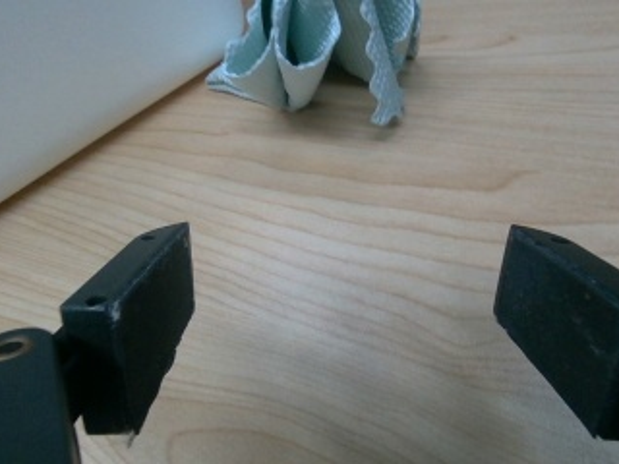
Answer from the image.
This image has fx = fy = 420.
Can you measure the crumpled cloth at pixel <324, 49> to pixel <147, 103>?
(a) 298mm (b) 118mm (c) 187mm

b

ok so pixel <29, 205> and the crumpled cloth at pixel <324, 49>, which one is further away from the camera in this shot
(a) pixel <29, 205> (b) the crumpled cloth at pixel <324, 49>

a

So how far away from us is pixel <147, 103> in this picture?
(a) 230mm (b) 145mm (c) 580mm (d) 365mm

a

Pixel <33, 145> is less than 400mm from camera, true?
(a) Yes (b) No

a

